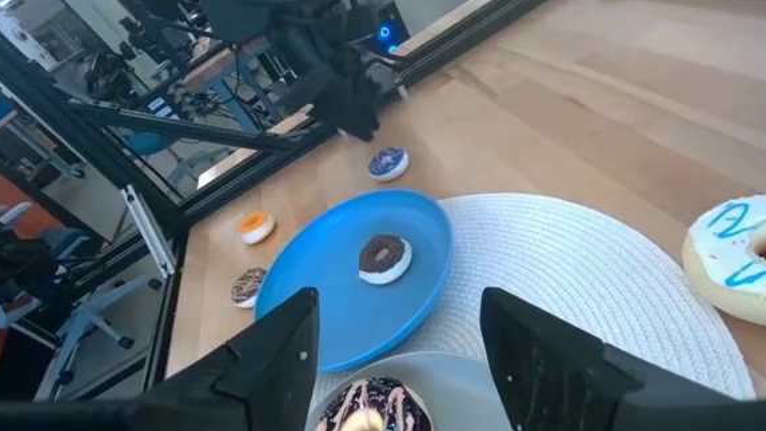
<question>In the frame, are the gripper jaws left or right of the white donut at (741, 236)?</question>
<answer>left</answer>
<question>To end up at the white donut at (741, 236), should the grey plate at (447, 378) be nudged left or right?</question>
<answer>right</answer>
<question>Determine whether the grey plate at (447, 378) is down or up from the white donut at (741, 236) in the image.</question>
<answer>down</answer>
